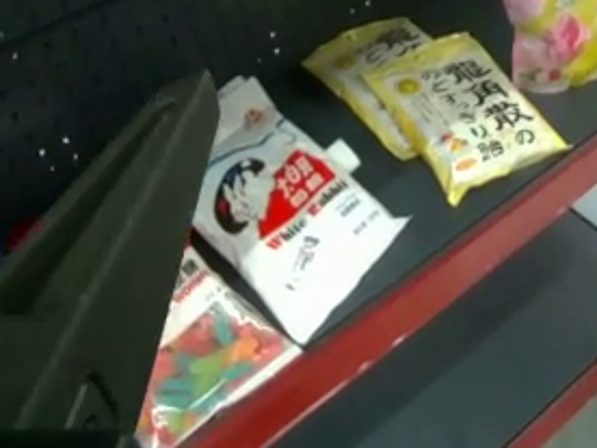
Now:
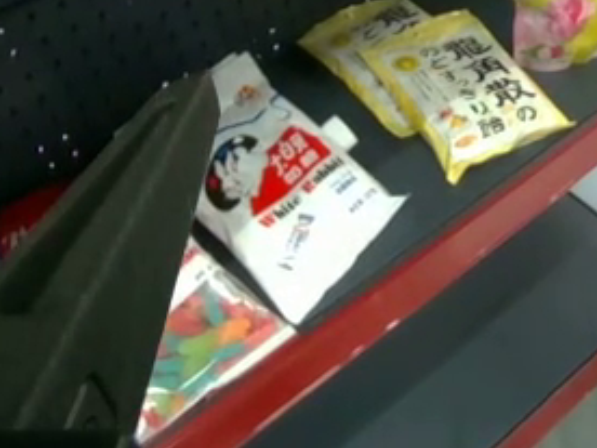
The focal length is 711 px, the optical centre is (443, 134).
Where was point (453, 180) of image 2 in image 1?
[453, 202]
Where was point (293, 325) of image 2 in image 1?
[299, 344]
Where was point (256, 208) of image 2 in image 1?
[263, 231]
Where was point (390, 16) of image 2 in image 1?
[392, 38]
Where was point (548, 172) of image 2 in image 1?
[546, 192]
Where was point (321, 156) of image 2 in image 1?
[326, 180]
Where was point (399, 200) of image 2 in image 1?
[401, 221]
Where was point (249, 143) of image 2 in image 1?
[257, 167]
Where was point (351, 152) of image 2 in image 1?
[355, 175]
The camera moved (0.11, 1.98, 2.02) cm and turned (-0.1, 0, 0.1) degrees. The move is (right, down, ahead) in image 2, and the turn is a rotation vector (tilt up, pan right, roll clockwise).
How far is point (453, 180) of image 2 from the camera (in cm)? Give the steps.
Match in image 1: (453, 202)
Lens distortion: small
With the camera's turn undone = (453, 202) rotated by (0.1, 0, -0.1) degrees = (453, 201)
Shift in y = 201 - 180 = 21 px
Pixels from centre = 201 - 134 = 67 px
Depth = (focal length * move down - pixels from centre * move ahead) / shift = (711 * 1.98 - 67 * 2.02) / 21 = (1407.78 - 135.34) / 21 = 1272.44 / 21 = 60.6 cm
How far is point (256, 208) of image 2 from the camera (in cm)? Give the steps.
Match in image 1: (263, 231)
Lens distortion: small
With the camera's turn undone = (263, 231) rotated by (0.1, 0, -0.1) degrees = (263, 230)
Shift in y = 230 - 208 = 22 px
Pixels from centre = 230 - 134 = 96 px
Depth = (focal length * move down - pixels from centre * move ahead) / shift = (711 * 1.98 - 96 * 2.02) / 22 = (1407.78 - 193.92) / 22 = 1213.86 / 22 = 55.2 cm
